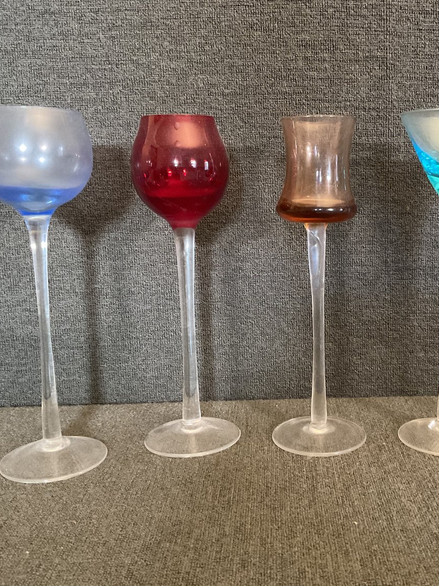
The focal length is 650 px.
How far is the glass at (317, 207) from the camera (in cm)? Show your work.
Edges: (319, 114), (317, 455)
True span: about 21.9 cm
Apparent span = sqrt((319 - 317)^2 + (455 - 114)^2) = 341 px
Depth = focal length * true span / apparent span = 650 * 21.9 / 341 = 41.7 cm
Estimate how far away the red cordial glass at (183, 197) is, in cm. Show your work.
Edges: (178, 114), (191, 457)
True span: about 22.0 cm
Apparent span = sqrt((191 - 178)^2 + (457 - 114)^2) = 343 px
Depth = focal length * true span / apparent span = 650 * 22.0 / 343 = 41.7 cm
